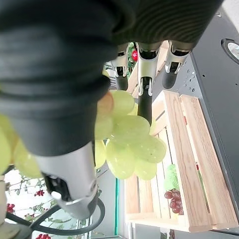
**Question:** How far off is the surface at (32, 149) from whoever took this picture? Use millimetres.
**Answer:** 62

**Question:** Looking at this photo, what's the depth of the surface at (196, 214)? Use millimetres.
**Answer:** 319

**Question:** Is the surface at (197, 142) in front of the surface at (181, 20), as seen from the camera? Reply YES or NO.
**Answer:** NO.

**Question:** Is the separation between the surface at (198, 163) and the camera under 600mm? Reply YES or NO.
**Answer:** YES.

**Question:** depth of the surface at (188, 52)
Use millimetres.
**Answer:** 139

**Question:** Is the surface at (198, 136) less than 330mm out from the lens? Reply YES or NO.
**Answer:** NO.

